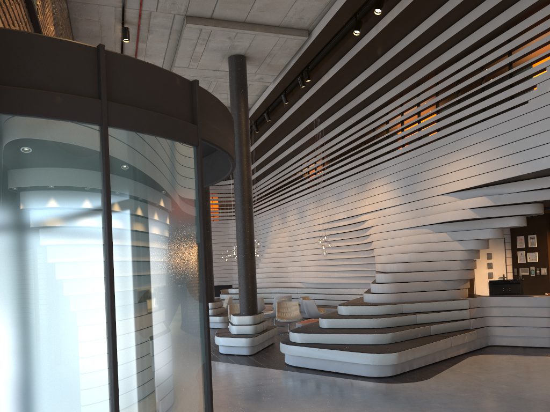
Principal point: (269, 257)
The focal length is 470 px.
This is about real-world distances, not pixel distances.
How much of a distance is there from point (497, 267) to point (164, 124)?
1029cm

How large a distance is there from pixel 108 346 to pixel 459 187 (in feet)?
25.3

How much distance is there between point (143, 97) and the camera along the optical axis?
8.13 feet

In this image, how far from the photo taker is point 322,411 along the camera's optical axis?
535 cm

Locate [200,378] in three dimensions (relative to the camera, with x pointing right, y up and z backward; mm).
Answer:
(-396, -693, -2703)

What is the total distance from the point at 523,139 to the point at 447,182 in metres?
1.78

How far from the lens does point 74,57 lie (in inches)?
88.4

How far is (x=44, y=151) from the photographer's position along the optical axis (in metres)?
2.15

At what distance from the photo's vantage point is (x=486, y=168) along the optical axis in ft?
25.9

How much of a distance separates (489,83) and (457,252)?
2931 millimetres

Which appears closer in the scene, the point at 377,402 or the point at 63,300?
the point at 63,300

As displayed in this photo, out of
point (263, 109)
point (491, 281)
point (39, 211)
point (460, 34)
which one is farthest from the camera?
point (263, 109)

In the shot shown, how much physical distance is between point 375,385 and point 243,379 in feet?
6.45

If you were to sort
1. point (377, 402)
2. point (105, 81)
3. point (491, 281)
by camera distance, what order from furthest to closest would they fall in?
point (491, 281), point (377, 402), point (105, 81)

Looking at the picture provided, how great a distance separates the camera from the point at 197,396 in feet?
8.79

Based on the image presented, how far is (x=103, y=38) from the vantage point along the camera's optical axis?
355 inches

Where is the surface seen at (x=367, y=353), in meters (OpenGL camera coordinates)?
(1.39, -1.38, -6.75)

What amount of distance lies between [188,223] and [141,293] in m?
0.50

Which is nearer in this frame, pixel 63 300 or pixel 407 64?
pixel 63 300

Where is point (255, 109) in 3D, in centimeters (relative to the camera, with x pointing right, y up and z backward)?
(-38, 402, -1290)

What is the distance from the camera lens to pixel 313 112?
12.8 meters

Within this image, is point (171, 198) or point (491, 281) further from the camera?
point (491, 281)

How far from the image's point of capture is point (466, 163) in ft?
27.3
